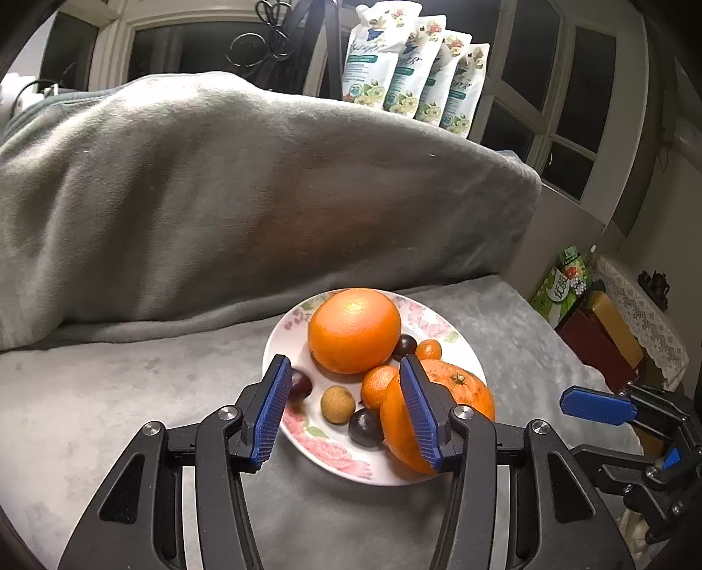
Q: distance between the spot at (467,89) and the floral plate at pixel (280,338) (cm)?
Just about 51.0cm.
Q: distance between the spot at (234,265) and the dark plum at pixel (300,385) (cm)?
Just about 11.2cm.
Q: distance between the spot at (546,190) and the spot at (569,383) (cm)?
Just about 33.1cm.
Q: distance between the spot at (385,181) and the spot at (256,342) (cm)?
Just about 18.0cm.
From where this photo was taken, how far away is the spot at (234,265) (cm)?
20.7cm or so.
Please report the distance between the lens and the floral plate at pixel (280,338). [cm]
19.9cm from the camera.
